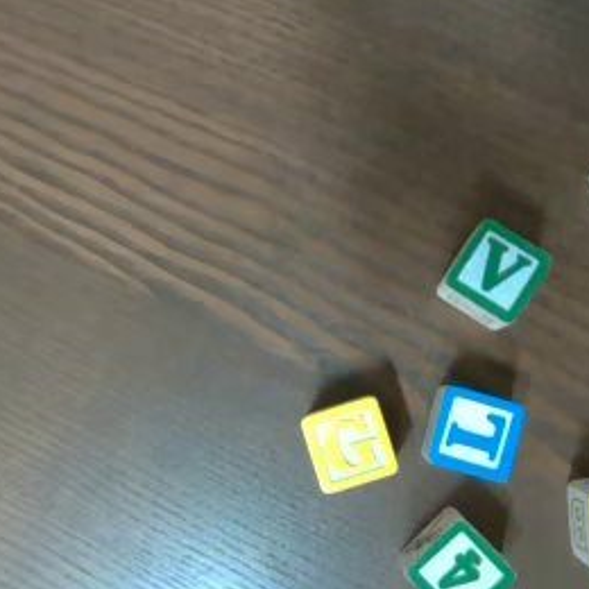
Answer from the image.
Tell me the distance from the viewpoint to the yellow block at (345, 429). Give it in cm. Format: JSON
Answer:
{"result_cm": 27.6}
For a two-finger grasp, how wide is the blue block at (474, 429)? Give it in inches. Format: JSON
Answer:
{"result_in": 1.3}
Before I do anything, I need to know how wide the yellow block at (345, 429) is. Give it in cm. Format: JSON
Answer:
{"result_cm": 3.0}
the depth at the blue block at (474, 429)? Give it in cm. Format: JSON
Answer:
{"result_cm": 27.1}
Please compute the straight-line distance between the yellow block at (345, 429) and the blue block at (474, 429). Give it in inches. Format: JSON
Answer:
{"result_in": 1.9}
